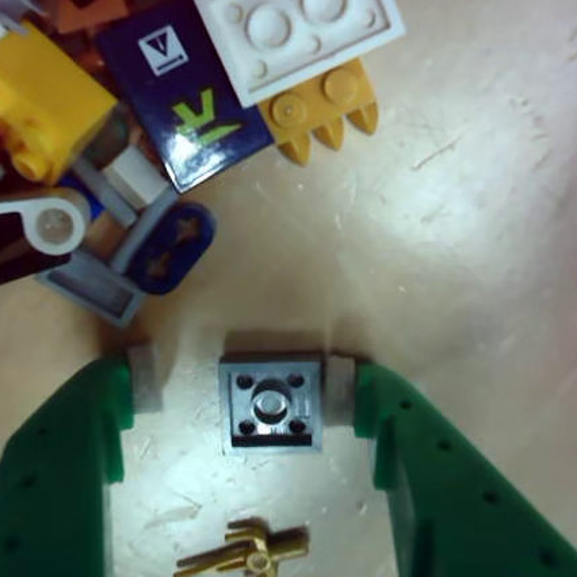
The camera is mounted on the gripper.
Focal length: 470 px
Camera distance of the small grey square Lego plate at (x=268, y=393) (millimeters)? About 128 mm from the camera.
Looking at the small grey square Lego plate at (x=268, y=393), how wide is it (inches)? 1 in wide.
